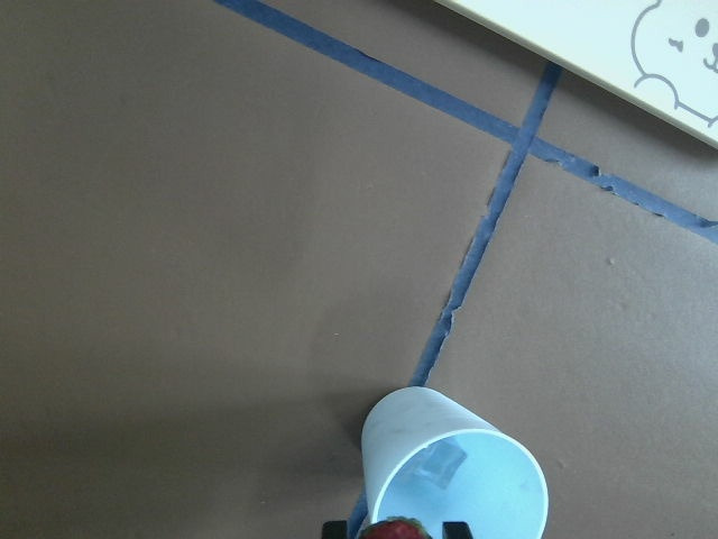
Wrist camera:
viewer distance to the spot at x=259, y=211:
27.0 cm.
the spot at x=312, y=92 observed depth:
26.7 cm.
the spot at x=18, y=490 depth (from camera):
26.7 cm.
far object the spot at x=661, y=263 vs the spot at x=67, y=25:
The spot at x=661, y=263.
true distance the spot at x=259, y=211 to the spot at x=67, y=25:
12.4 cm.
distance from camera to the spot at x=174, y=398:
27.4 cm.
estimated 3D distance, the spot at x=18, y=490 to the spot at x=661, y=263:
37.7 cm.
